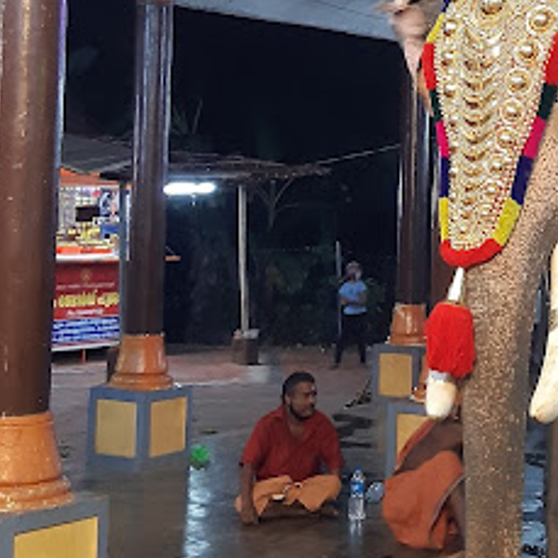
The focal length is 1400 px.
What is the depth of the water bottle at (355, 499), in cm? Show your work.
Endpoints: (357, 468), (356, 523)
Real size ≈ 25.0 cm
Size in pixels = sqrt((357 - 356)^2 + (523 - 468)^2) = 55 px
Depth = focal length * real size / size in pixels = 1400 * 25.0 / 55 = 636.4 cm
